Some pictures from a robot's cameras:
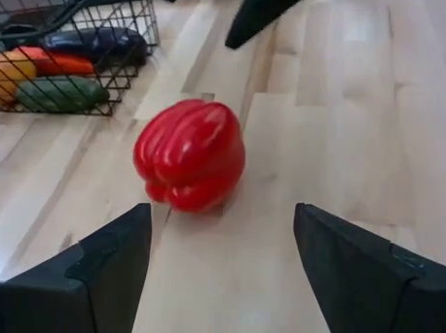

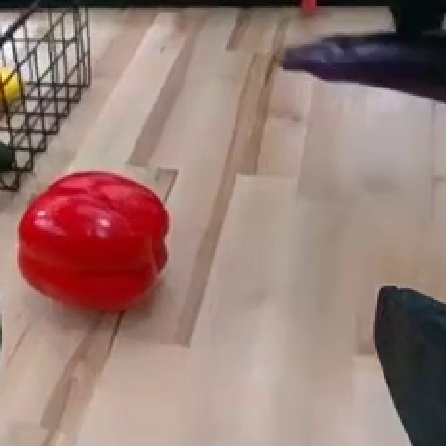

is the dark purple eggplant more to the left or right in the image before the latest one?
left

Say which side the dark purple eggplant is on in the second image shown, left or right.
right

